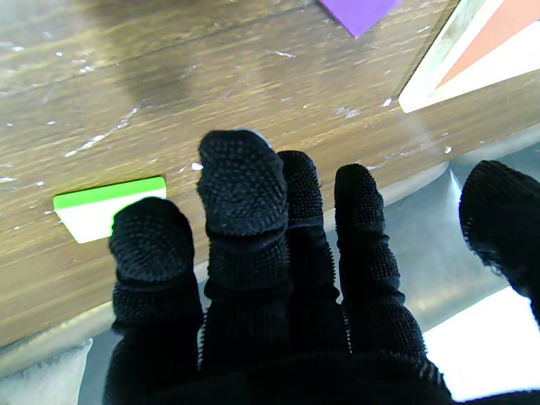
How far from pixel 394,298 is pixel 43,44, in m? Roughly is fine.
About 0.13 m.
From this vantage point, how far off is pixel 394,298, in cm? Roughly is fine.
About 10 cm.
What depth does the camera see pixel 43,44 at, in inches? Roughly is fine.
About 3 in.
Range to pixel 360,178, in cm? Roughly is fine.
About 12 cm.
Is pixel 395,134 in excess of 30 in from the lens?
No.
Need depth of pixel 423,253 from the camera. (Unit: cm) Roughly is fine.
About 45 cm.
